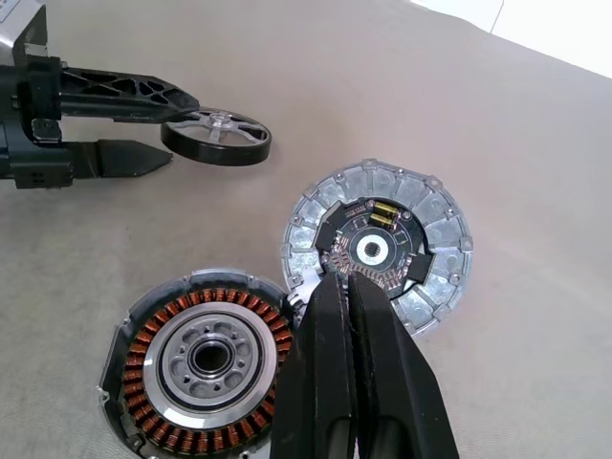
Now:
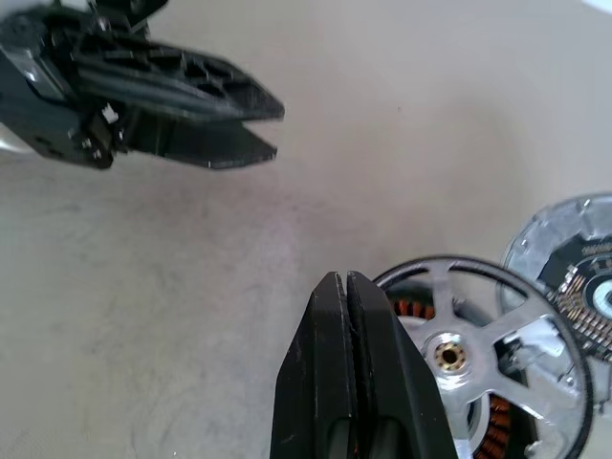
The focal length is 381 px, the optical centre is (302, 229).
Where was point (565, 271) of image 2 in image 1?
[335, 234]
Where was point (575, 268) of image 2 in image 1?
[340, 230]
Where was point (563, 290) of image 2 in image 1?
[335, 250]
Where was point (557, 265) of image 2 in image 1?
[328, 231]
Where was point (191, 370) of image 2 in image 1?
[13, 396]
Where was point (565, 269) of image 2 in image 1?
[335, 232]
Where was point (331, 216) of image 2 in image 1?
[160, 229]
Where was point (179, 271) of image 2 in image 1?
[5, 309]
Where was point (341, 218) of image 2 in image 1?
[170, 228]
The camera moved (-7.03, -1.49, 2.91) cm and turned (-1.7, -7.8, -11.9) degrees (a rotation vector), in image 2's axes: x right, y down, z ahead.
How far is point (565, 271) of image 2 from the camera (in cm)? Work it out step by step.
Match in image 1: (335, 234)
Lens distortion: small
Corrected for the turn = (335, 234) rotated by (1.7, 7.8, 11.9) degrees = (387, 235)
Parallax in x = 387 - 565 = -178 px
Pixels from centre = 387 - 302 = 85 px
Depth = (focal length * move right - pixels from centre * move ahead) / parallax = (381 * (-7.03) - 85 * 2.91) / (-178) = (-2678.43 - 247.35) / (-178) = -2925.78 / (-178) = 16.4 cm
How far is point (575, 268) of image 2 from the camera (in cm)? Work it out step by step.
Match in image 1: (340, 230)
Lens distortion: small
Corrected for the turn = (340, 230) rotated by (1.7, 7.8, 11.9) degrees = (393, 232)
Parallax in x = 393 - 575 = -182 px
Pixels from centre = 393 - 302 = 91 px
Depth = (focal length * move right - pixels from centre * move ahead) / parallax = (381 * (-7.03) - 91 * 2.91) / (-182) = (-2678.43 - 264.81) / (-182) = -2943.24 / (-182) = 16.2 cm
